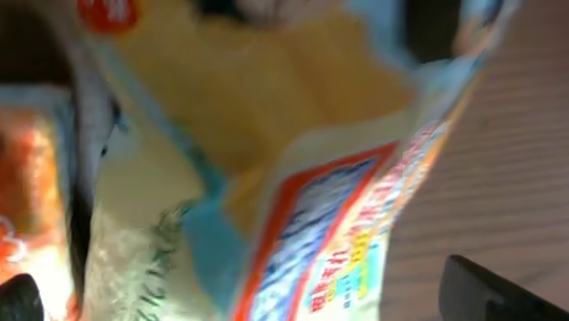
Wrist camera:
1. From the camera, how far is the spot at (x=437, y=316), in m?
I'd say 0.200 meters.
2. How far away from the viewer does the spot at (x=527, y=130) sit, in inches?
Around 6.7 inches.
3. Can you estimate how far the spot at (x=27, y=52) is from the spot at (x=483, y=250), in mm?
About 186 millimeters apart.
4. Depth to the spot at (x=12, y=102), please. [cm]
About 9.3 centimeters.
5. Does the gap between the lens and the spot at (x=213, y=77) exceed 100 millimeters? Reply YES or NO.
NO
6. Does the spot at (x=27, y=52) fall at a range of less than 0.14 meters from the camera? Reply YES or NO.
YES
